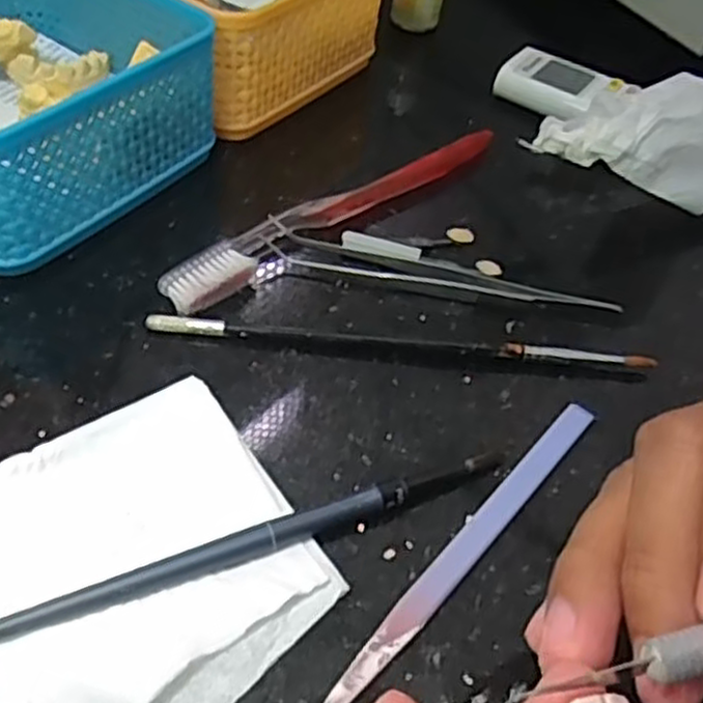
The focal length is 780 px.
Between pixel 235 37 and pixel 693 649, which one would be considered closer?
pixel 693 649

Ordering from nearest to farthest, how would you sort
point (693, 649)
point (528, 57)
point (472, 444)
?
point (693, 649)
point (472, 444)
point (528, 57)

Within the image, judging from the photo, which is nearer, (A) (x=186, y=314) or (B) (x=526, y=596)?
(B) (x=526, y=596)

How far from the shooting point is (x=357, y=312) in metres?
0.308

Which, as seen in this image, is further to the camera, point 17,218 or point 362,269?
point 362,269

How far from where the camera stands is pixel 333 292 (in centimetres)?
31.4

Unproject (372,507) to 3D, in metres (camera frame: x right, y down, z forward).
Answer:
(0.006, 0.048, 0.243)

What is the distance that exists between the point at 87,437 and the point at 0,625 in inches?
2.28

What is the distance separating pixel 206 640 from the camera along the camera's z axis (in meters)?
0.208

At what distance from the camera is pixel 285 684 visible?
0.694 ft

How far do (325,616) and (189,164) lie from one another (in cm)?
21.2

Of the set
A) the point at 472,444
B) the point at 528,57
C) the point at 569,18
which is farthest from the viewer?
the point at 569,18

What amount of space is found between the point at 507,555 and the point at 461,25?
50.8cm

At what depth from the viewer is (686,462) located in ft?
0.513

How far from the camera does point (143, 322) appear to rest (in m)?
0.286

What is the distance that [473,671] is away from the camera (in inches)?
8.69

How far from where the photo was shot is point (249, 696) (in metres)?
0.208

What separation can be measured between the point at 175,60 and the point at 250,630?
21.6 centimetres

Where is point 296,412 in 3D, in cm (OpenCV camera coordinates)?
(-2.0, 2.1, 27.1)

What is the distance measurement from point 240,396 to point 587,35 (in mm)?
420

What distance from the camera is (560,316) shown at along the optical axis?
315 millimetres

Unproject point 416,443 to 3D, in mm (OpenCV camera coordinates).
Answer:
(22, 31, 268)
